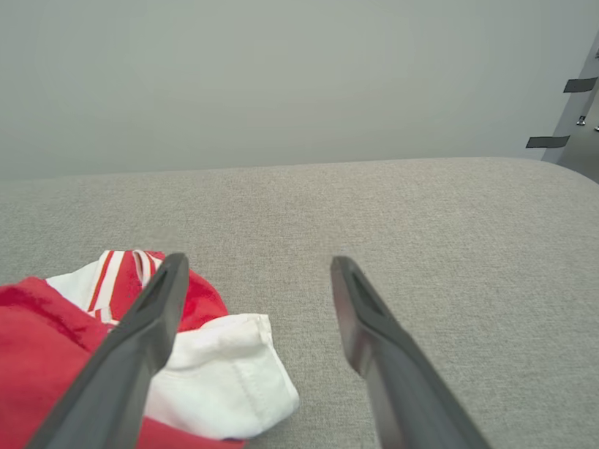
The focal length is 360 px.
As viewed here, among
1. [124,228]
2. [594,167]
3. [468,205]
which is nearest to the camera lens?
[124,228]

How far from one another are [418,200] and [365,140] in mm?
300

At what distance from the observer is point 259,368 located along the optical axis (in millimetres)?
152

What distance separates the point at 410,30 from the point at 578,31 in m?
0.235

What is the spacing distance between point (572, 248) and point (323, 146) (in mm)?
400

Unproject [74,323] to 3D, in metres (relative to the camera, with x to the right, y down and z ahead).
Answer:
(-0.096, 0.043, 0.141)

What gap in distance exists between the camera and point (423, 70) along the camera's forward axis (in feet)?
1.871

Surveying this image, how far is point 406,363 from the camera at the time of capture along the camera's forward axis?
75 millimetres

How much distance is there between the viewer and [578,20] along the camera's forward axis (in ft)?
1.768

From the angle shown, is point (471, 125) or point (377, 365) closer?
point (377, 365)

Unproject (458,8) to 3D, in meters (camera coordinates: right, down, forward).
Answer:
(0.215, -0.294, 0.521)

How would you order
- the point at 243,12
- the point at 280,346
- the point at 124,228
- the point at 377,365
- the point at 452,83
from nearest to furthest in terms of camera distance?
the point at 377,365 → the point at 280,346 → the point at 124,228 → the point at 243,12 → the point at 452,83

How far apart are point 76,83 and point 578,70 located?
0.779 m

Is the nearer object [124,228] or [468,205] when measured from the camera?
[124,228]

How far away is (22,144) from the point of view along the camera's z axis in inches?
23.76

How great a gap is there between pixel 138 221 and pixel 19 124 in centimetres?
47.7

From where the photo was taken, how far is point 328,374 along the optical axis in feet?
0.684

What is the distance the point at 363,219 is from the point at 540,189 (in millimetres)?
195

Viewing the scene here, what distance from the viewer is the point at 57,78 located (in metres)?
0.536

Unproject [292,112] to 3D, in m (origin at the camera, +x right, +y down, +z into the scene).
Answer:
(-0.013, -0.184, 0.596)

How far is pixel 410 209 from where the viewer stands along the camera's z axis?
346 millimetres

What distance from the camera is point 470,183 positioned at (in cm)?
39.6

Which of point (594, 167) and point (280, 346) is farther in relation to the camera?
point (594, 167)
